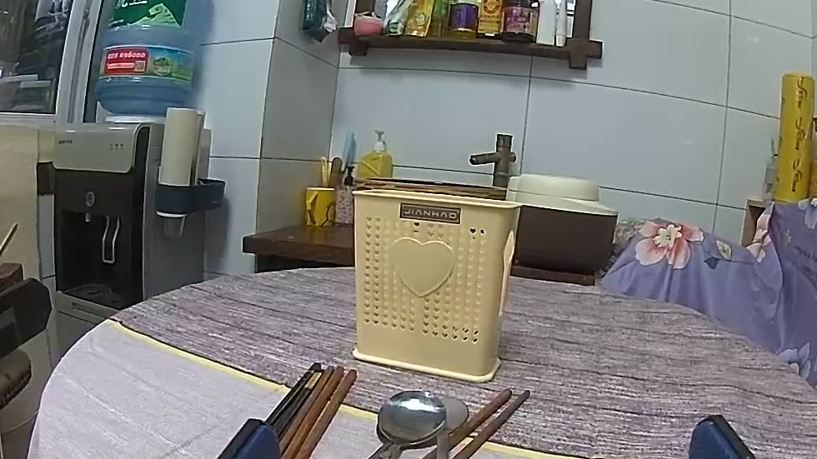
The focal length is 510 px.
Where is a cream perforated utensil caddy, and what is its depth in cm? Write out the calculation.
Position in the image: (429, 258)
Endpoints: (356, 278), (506, 292)
Size in pixels = sqrt((506 - 356)^2 + (292 - 278)^2) = 151 px
Actual size: about 13.4 cm
Distance from the camera = focal length * actual size / size in pixels = 510 * 13.4 / 151 = 45.3 cm
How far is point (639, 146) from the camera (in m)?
1.41
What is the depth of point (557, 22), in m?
1.30
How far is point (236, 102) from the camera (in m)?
1.11
